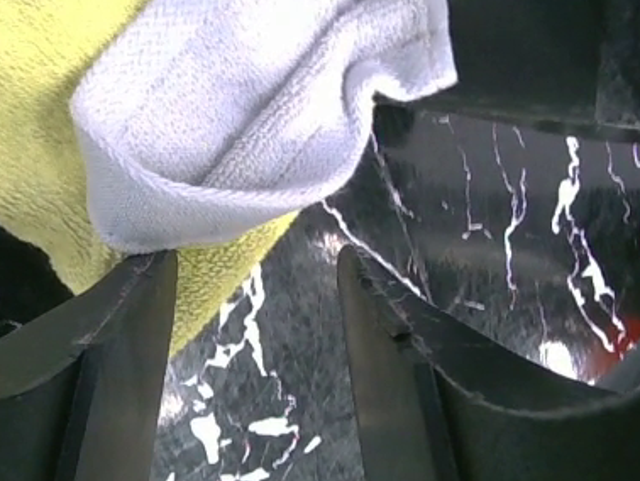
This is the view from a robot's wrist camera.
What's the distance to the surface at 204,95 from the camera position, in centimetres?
I'd estimate 16 cm.
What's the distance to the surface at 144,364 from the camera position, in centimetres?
I'd estimate 12 cm.
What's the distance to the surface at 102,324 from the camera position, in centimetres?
I'd estimate 9 cm.
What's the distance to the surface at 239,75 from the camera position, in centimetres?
I'd estimate 16 cm.
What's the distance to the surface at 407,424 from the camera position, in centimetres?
I'd estimate 9 cm.
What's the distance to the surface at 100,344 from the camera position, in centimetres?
I'd estimate 9 cm.
